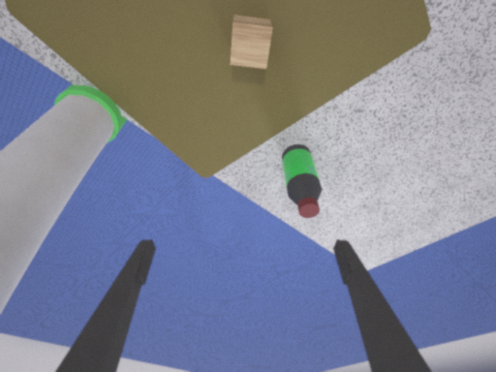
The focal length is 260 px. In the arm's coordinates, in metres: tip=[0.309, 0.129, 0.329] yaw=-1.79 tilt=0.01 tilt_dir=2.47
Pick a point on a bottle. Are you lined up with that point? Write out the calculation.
Bottle: at (301, 179)
Spot straight below the gripper: (246, 65)
Offset right in the picture ≈ 0.083 m
Offset up in the picture ≈ -0.146 m
Picture right, in the arm's axes = (cos(yaw), sin(yaw)) = (cos(-1.79), sin(-1.79)) = (-0.217, -0.976)
Picture up, in the arm's axes = (-sin(yaw), cos(yaw)) = (0.976, -0.217)
Move = offset right × picture right + offset up × picture up = 0.083 × (-0.217, -0.976) + (-0.146) × (0.976, -0.217) = (-0.161, -0.049) m
Target = tip + move = (0.309, 0.129) + (-0.161, -0.049) = (0.148, 0.080) m
Distance to move = √((-0.161)² + (-0.049)²) = 0.168 m
Lined up (within 0.02 m)? 0.168 ≥ 0.02, so no
